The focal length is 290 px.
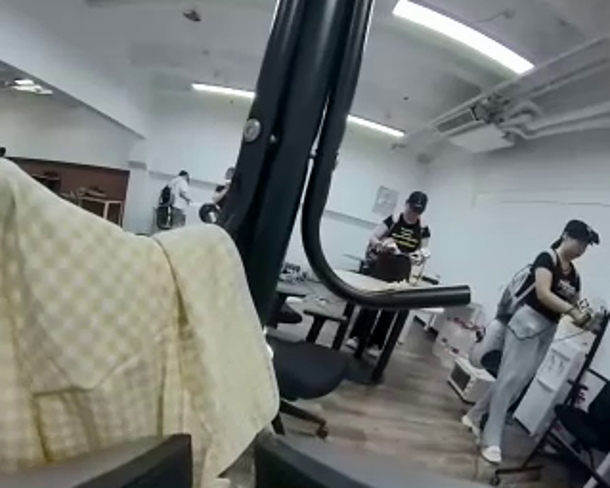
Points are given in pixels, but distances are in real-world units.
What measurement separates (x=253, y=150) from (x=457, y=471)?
208.3cm

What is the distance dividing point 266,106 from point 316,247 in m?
0.080

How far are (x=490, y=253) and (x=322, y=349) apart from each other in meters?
3.323

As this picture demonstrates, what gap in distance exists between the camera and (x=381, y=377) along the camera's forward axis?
7.556ft

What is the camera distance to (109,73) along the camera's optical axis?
3.527 metres

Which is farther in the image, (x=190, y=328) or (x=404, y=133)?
(x=404, y=133)

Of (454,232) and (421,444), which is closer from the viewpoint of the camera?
(421,444)

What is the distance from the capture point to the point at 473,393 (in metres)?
2.381

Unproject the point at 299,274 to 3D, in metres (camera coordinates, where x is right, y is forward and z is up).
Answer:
(-0.103, 5.886, -0.609)

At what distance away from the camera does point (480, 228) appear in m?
4.100

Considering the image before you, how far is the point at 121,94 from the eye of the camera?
12.989ft

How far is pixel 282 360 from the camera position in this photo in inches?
48.32

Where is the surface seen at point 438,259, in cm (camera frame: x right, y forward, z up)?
(222.5, 485.8, -20.6)

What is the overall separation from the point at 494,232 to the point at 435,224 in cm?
145.8

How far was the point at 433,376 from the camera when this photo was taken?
280.0cm

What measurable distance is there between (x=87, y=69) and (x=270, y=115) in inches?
183.34

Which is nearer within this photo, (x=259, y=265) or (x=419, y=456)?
(x=259, y=265)

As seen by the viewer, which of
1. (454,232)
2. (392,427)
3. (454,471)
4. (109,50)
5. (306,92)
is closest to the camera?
(306,92)

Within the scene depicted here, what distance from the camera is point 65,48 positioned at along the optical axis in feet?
8.302

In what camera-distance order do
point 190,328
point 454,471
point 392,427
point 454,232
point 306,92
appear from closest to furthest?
1. point 190,328
2. point 306,92
3. point 454,471
4. point 392,427
5. point 454,232

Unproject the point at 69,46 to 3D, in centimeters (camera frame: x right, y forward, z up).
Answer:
(-267.3, 258.0, 264.2)

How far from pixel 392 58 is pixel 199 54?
283.2cm

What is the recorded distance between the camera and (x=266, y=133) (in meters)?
0.147
